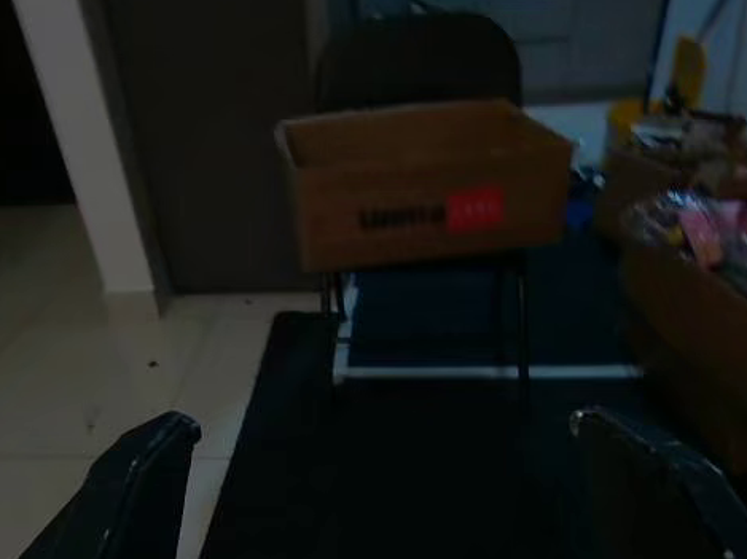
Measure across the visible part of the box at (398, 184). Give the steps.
True size ≈ 41.8 cm
Edge pixels: (294, 197), (569, 165)
Apparent size = √((569 − 294)² + (197 − 165)²) = 277 px
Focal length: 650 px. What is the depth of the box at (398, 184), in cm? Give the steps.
Depth = focal length × true size ÷ apparent size = 650 × 41.8 ÷ 277 = 98.1 cm
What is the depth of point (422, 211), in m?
0.983
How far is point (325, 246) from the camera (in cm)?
99.7
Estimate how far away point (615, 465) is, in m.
0.094
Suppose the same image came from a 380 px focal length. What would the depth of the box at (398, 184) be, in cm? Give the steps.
Depth = focal length × true size ÷ apparent size = 380 × 41.8 ÷ 277 = 57.3 cm
